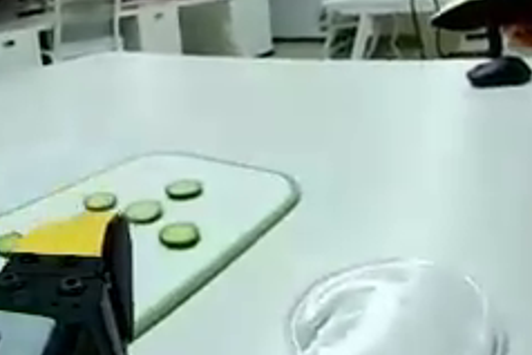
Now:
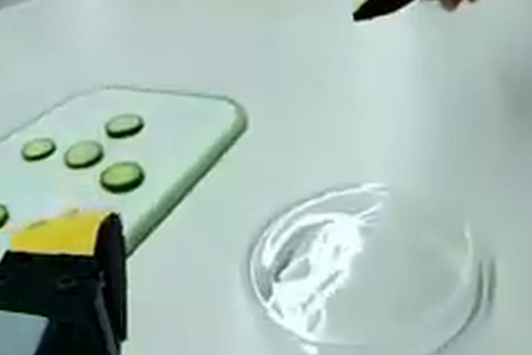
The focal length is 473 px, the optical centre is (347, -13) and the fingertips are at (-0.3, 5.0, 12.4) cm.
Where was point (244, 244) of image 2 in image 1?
[288, 302]
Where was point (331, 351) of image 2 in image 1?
out of view
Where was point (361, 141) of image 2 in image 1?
[407, 221]
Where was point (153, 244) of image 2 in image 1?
[203, 296]
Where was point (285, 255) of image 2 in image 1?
[325, 314]
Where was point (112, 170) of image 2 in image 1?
[171, 229]
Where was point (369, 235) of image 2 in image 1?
[404, 303]
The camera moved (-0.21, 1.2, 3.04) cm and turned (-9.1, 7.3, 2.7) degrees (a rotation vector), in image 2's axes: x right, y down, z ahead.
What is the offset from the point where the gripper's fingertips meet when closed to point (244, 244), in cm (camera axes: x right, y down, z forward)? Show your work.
In image 1: (288, 302)
Lens distortion: too large to triangulate
Depth ≈ 21.4 cm
Right of the camera ≈ -5.3 cm
Down from the camera ≈ 13.2 cm
From the fingertips = (right, down, depth) - fingertips = (-5.3, 13.2, 21.4) - (-0.3, 5.0, 12.4) = (-5.0, 8.2, 9.0) cm
Is that point where the fingertips would close? no
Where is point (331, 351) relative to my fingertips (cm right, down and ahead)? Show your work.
In image 1: out of view, so can't triangulate
Depth ≈ 14.5 cm
Right of the camera ≈ -0.6 cm
Down from the camera ≈ 14.3 cm
From the fingertips = (right, down, depth) - fingertips = (-0.6, 14.3, 14.5) - (-0.3, 5.0, 12.4) = (-0.3, 9.3, 2.1) cm
Is that point where the fingertips would close? no
